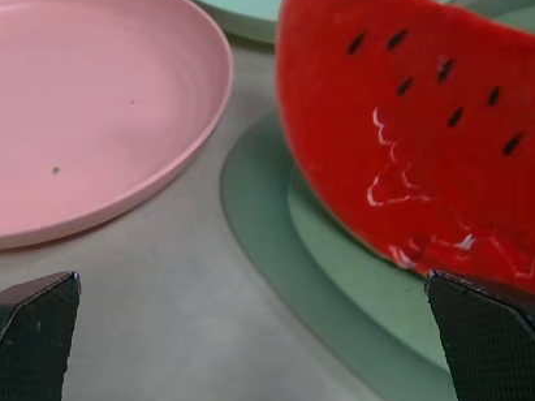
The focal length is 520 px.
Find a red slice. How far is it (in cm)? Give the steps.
Location: (457, 137)
Edge pixels: (412, 268), (493, 23)
Size in the image = √((493 - 412)² + (268 - 23)²) = 258 px
Physical size ≈ 7.7 cm
Distance = focal length × physical size / size in the image = 520 × 7.7 / 258 = 15.5 cm
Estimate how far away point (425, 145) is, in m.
0.158
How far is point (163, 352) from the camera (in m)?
0.168
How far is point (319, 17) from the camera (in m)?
0.167
